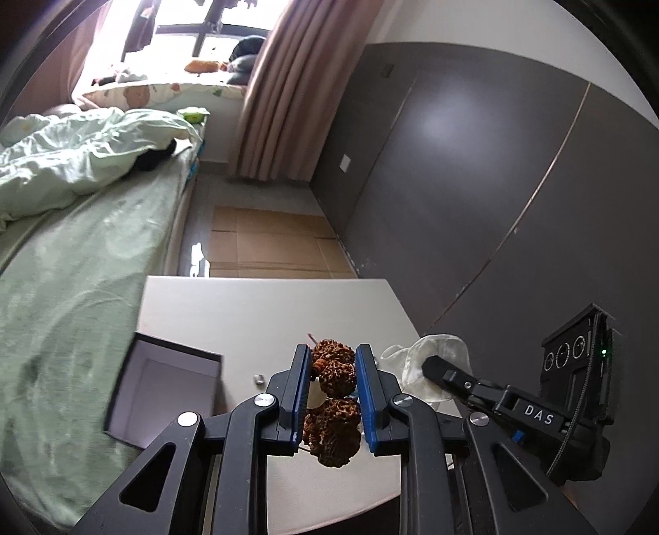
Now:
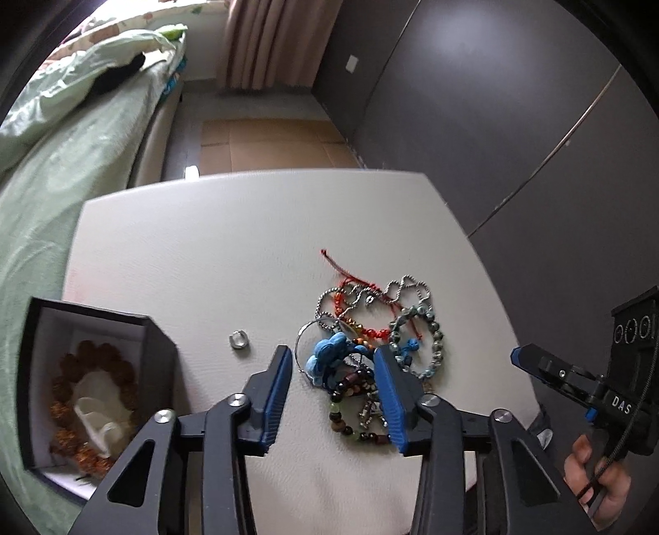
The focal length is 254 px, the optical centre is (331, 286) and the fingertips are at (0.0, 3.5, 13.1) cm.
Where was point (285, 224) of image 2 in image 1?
[286, 316]
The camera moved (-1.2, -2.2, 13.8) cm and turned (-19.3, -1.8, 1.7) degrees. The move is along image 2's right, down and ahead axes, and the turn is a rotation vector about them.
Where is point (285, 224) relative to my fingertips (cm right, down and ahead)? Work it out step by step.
Same point in image 1: (286, 316)
Lens distortion: small
Without the rotation = (286, 316) rotated by (19.3, 1.8, -1.7) degrees = (293, 231)
Parallax in x = 293 - 285 = 8 px, too small to triangulate
Depth ≈ 21.5 cm
Right of the camera ≈ -4.0 cm
Down from the camera ≈ -5.4 cm
From the fingertips = (right, down, depth) - fingertips = (-4.0, -5.4, 21.5) - (0.0, 3.5, 13.1) = (-4.0, -8.9, 8.4) cm
Between the fingers? no
